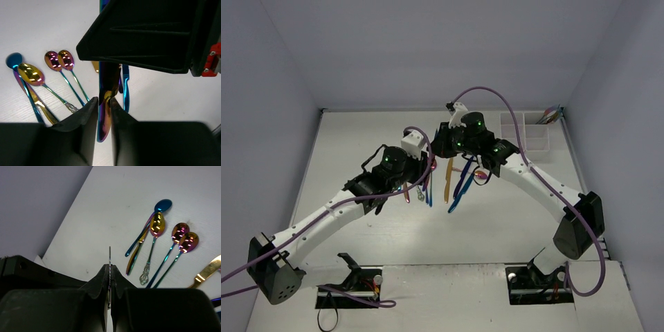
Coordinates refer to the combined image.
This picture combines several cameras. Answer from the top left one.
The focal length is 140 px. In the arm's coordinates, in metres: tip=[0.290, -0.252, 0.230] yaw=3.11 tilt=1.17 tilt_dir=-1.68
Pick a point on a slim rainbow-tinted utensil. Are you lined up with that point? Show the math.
Slim rainbow-tinted utensil: pixel (103, 125)
Where the gripper would land, going straight down: (104, 100)
Error right in the picture: about 0.001 m
Error up in the picture: about -0.026 m
Picture right, in the arm's axes = (cos(yaw), sin(yaw)) = (cos(3.11), sin(3.11)) = (-1.000, 0.032)
Picture up, in the arm's axes = (-sin(yaw), cos(yaw)) = (-0.032, -1.000)
Move = error right * picture right + error up * picture up = 0.001 * (-1.000, 0.032) + (-0.026) * (-0.032, -1.000) = (0.000, 0.026) m
Target = tip + move = (0.290, -0.252) + (0.000, 0.026) = (0.290, -0.226) m
Distance to move = sqrt(0.000^2 + 0.026^2) = 0.026 m
Lined up (within 0.02 m)? 0.026 >= 0.02, so no
